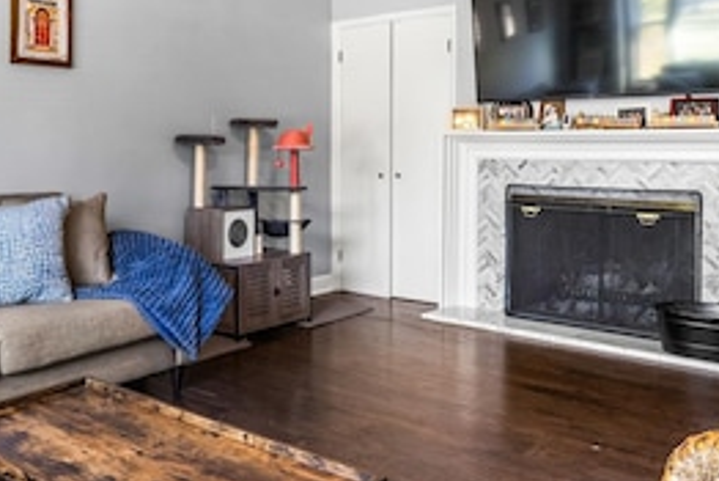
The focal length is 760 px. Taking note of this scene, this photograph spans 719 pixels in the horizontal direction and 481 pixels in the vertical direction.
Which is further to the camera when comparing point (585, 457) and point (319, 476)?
point (585, 457)

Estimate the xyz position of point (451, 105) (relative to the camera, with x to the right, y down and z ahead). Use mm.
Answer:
(603, -956, 5381)

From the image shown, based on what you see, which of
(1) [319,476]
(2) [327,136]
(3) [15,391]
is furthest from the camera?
(2) [327,136]

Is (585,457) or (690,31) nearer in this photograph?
(585,457)

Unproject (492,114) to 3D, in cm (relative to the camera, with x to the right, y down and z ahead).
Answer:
(82, -83, 502)

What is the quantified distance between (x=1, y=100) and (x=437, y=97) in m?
3.01

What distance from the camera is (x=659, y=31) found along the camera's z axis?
175 inches

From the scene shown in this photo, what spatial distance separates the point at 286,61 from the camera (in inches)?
212

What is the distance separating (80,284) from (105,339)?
1.44 ft

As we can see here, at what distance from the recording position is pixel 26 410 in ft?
6.67

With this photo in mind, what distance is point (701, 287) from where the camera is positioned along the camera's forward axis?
4.58 metres

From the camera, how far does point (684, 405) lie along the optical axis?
368cm

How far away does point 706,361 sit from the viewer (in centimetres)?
430

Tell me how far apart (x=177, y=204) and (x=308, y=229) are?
52.6 inches

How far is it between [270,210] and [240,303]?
1198mm

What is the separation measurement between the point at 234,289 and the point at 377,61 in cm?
231

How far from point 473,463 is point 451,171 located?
8.66 ft

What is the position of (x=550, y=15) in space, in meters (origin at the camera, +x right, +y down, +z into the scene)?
(1.12, -1.39, 4.73)

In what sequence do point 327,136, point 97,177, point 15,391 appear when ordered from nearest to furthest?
point 15,391
point 97,177
point 327,136

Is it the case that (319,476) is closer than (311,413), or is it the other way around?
(319,476)

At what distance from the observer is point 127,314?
3.26m

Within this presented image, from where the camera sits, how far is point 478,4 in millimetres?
4965

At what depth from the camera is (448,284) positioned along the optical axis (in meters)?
5.36
